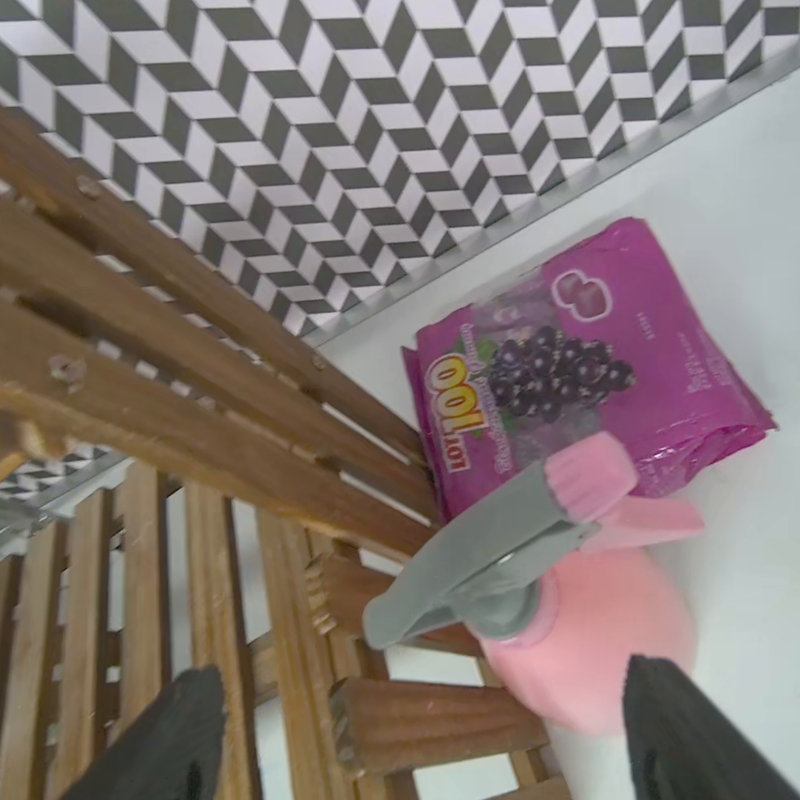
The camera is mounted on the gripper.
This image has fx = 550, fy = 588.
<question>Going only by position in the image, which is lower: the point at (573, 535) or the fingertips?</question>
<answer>the fingertips</answer>
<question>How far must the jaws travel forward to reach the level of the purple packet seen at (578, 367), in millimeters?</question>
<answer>202mm</answer>
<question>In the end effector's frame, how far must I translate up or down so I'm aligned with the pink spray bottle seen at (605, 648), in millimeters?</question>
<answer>down 80mm</answer>
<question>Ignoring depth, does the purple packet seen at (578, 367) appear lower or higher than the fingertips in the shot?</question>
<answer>higher</answer>
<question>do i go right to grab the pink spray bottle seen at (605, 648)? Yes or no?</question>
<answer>yes</answer>
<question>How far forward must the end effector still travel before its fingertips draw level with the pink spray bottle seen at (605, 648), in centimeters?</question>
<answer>7.1cm</answer>
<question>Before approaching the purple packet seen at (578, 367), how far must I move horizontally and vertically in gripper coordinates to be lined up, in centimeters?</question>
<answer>right 9.8cm, down 4.1cm</answer>
